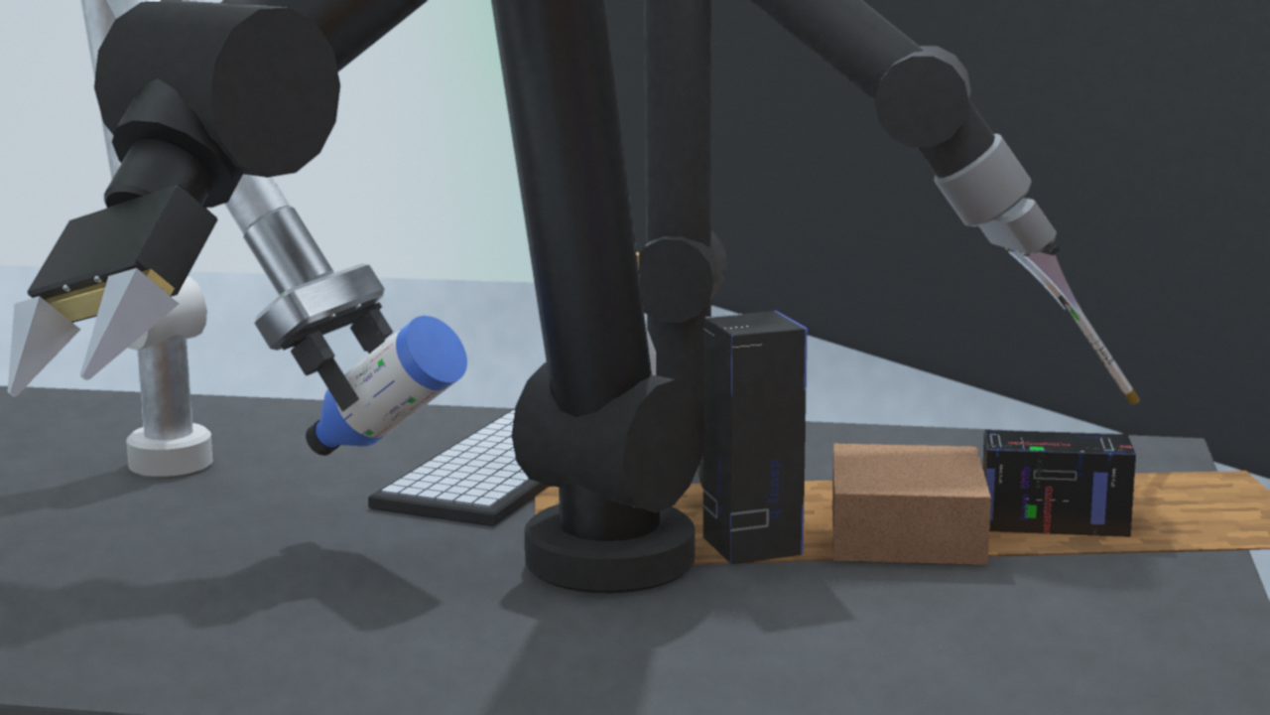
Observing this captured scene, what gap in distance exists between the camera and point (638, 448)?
1.485 metres

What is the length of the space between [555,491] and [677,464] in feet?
0.838

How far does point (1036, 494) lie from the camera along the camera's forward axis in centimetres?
163.0

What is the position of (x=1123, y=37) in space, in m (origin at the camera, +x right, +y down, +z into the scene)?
(1.199, -0.785, 4.571)

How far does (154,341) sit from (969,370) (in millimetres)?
3694

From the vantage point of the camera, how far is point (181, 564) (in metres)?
1.587

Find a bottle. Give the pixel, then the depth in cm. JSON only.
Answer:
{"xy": [392, 385], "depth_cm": 154.3}

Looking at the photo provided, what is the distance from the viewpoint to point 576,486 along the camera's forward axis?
5.007ft

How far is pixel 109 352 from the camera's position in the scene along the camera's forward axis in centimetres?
108.8

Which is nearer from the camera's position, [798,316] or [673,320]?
[673,320]

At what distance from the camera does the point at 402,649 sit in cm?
141.3

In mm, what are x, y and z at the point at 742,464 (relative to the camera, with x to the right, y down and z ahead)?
(90, 89, 1553)

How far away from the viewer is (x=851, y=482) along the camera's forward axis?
1.590 m

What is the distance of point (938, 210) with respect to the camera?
520.2 cm

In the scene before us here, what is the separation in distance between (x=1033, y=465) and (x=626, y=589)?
15.11 inches

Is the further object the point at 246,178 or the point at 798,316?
the point at 798,316

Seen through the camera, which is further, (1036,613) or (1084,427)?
(1084,427)

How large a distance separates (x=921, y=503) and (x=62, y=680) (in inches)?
27.43
